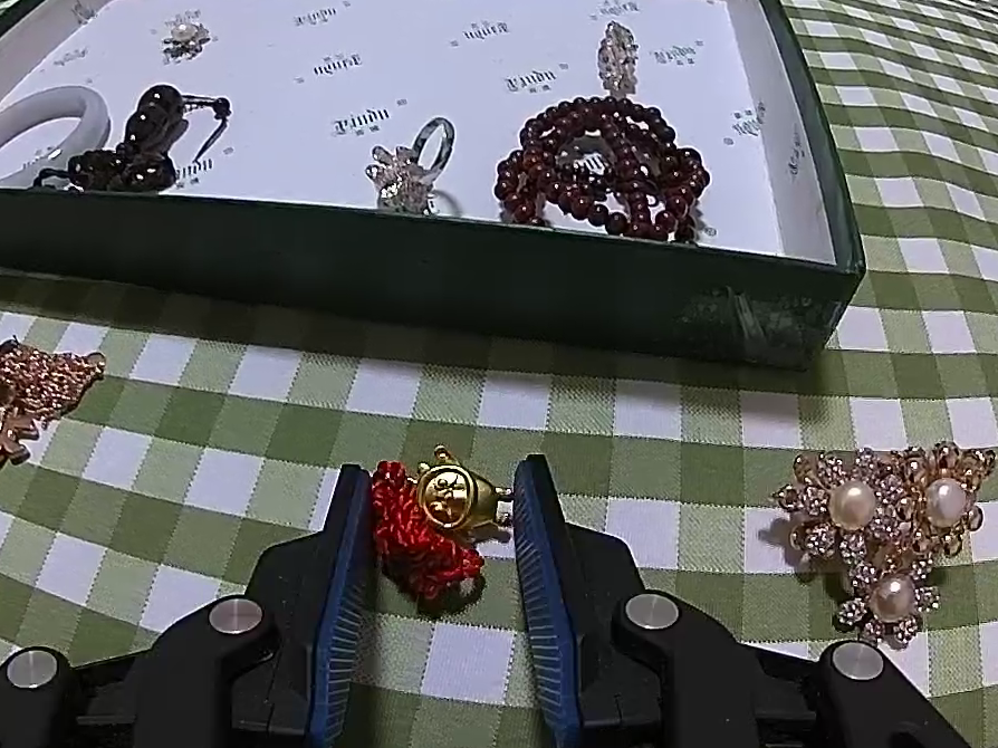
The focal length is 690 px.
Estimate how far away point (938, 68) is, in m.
0.235
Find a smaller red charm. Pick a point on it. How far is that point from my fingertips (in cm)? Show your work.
Where the fingertips would meet: at (450, 503), depth ~ 12.9 cm
Smaller red charm: at (420, 556), depth ~ 11.6 cm
Forward = object depth - fingertip depth = 11.6 - 12.9 = -1.3 cm
Right of the fingertips ~ -0.5 cm
Down from the fingertips ~ 0.6 cm
Distance = sqrt(forward**2 + right**2 + down**2) = sqrt((-1.3)**2 + (-0.5)**2 + 0.6**2) = 1.5 cm
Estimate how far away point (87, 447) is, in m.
0.145
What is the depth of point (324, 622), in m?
0.080
